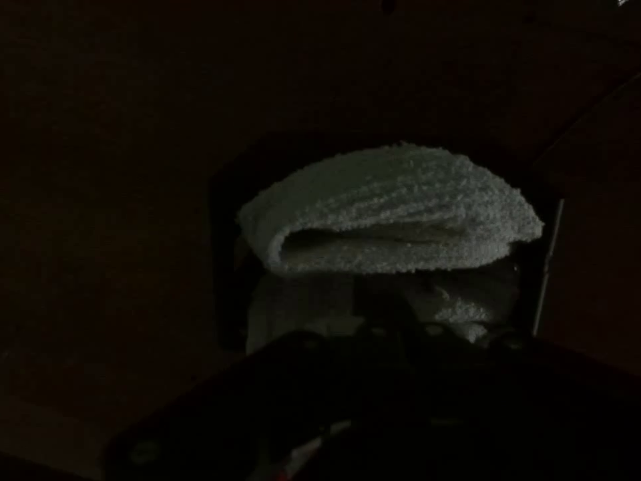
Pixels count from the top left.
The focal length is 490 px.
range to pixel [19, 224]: 35.9 cm
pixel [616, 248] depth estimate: 32.1 cm
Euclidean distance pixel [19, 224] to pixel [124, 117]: 12.6 cm
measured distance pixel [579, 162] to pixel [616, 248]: 6.3 cm
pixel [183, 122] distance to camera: 31.9 cm
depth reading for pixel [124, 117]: 32.1 cm
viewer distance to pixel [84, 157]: 33.4 cm
